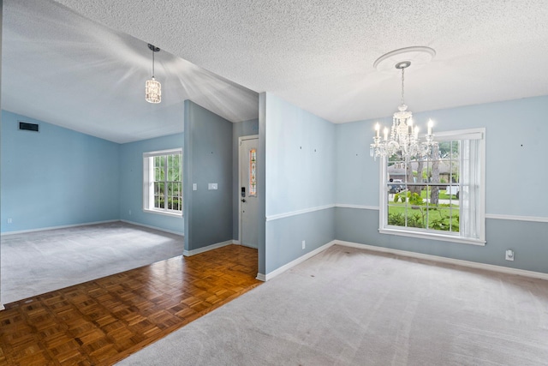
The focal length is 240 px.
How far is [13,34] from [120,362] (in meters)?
3.78

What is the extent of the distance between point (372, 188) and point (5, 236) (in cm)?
831

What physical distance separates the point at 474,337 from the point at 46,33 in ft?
17.4

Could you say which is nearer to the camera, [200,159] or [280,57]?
[280,57]

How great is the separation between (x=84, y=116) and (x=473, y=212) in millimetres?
7969

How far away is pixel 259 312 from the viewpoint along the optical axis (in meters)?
2.40

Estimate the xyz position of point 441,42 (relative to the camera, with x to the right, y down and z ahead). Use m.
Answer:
(1.41, -1.18, 2.03)

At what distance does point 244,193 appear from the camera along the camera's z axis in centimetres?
490

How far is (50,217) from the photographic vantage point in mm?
6477

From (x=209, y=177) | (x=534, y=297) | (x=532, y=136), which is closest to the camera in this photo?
(x=534, y=297)

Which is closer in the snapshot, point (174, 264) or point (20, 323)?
point (20, 323)

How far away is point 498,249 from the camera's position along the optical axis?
3.45 metres

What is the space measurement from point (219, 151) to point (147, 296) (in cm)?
286

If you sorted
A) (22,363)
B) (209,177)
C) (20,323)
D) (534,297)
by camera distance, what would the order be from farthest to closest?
1. (209,177)
2. (534,297)
3. (20,323)
4. (22,363)

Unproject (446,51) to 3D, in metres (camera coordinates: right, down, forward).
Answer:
(1.55, -1.19, 2.17)

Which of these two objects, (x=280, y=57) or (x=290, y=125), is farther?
(x=290, y=125)

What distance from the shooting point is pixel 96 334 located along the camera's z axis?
2082 millimetres

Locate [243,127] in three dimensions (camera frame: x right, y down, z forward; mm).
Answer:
(-621, -1137, 4930)

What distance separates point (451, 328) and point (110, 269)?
4294 mm

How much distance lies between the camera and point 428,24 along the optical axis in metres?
1.79

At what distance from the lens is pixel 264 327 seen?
7.09 ft

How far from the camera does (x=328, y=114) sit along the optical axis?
4188 mm

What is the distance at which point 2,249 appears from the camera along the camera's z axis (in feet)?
15.0
